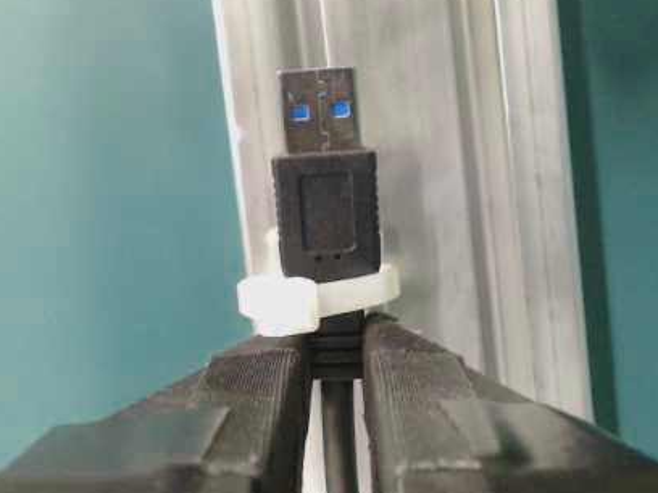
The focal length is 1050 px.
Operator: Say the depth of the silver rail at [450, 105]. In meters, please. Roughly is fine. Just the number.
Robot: 0.19
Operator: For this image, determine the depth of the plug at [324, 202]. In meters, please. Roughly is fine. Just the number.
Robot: 0.16
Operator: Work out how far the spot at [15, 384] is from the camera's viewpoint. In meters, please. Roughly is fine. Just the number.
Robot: 0.22
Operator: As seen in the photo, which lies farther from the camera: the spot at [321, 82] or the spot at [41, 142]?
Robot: spot at [41, 142]
